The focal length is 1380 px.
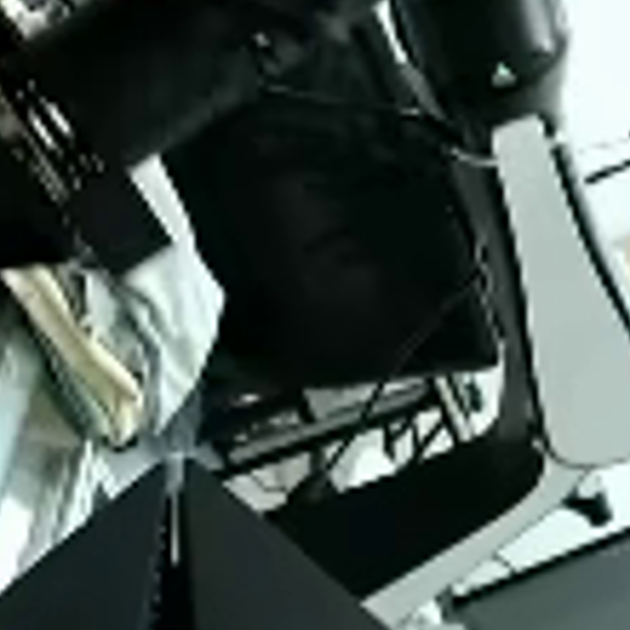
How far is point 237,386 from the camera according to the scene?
192.7cm

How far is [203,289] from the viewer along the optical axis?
1.088 m

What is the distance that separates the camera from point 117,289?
96.5 cm

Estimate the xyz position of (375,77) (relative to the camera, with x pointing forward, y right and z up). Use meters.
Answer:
(1.718, 0.074, 0.295)

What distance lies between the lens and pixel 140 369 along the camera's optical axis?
39.98 inches

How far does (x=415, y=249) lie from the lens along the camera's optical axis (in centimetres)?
175.5

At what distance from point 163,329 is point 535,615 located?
916mm

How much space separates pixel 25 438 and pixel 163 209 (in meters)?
0.188

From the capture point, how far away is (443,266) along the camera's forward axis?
1748 millimetres

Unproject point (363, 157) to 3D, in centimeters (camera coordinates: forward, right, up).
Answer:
(175.1, 6.1, 19.9)

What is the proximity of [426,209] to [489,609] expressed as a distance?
501mm

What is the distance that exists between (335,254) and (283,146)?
0.516 ft

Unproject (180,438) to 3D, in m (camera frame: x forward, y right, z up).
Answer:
(1.249, -0.122, -0.112)

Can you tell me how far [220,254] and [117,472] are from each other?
0.828m

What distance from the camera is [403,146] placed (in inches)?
68.09

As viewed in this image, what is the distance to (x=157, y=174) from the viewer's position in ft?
3.192

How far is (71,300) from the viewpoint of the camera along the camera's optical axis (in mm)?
943
